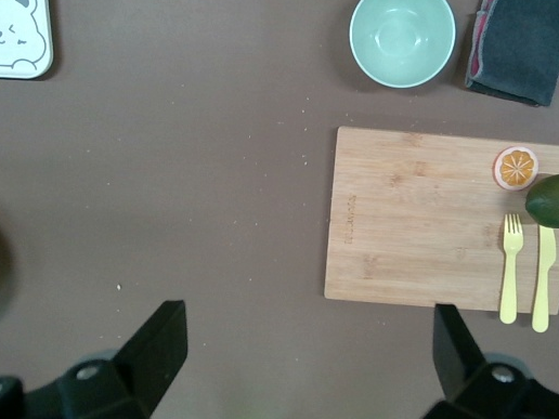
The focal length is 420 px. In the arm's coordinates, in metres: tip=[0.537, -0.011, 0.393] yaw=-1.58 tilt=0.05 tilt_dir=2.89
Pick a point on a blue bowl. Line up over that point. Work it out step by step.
Blue bowl: pixel (402, 31)
Going straight down, the gripper lands at: (334, 157)
Error right in the image ≈ 0.086 m
Error up in the image ≈ 0.157 m
Image right, in the arm's axes = (cos(yaw), sin(yaw)) = (cos(-1.58), sin(-1.58)) = (-0.009, -1.000)
Image up, in the arm's axes = (-sin(yaw), cos(yaw)) = (1.000, -0.009)
Move = error right * image right + error up * image up = 0.086 * (-0.009, -1.000) + 0.157 * (1.000, -0.009) = (0.156, -0.087) m
Target = tip + move = (0.537, -0.011) + (0.156, -0.087) = (0.693, -0.098) m
Distance to move = sqrt(0.156^2 + (-0.087)^2) = 0.179 m
Lined up already (within 0.02 m)? 0.179 >= 0.02, so no
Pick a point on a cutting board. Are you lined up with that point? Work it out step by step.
Cutting board: pixel (419, 205)
Going straight down, the gripper lands at: (334, 157)
Error right in the image ≈ 0.112 m
Error up in the image ≈ -0.063 m
Image right, in the arm's axes = (cos(yaw), sin(yaw)) = (cos(-1.58), sin(-1.58)) = (-0.009, -1.000)
Image up, in the arm's axes = (-sin(yaw), cos(yaw)) = (1.000, -0.009)
Move = error right * image right + error up * image up = 0.112 * (-0.009, -1.000) + (-0.063) * (1.000, -0.009) = (-0.064, -0.111) m
Target = tip + move = (0.537, -0.011) + (-0.064, -0.111) = (0.473, -0.122) m
Distance to move = sqrt((-0.064)^2 + (-0.111)^2) = 0.128 m
Lined up (within 0.02 m)? 0.128 >= 0.02, so no
